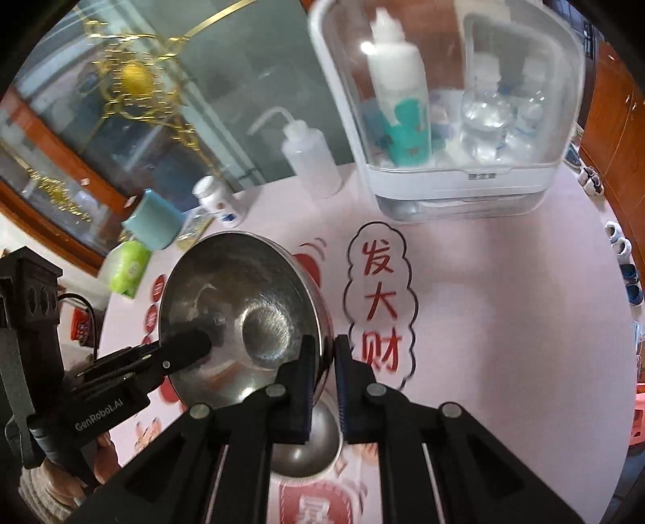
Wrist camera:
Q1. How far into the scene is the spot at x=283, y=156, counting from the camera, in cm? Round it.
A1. 44 cm.

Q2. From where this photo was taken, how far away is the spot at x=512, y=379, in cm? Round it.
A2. Close to 19 cm.

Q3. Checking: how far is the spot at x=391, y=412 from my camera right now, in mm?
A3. About 67 mm from the camera.

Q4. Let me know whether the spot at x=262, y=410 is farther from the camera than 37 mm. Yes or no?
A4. Yes

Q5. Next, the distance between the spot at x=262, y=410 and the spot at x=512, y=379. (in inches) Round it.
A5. Around 11 in.

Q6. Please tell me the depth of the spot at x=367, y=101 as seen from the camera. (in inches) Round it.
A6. 7 in or so.

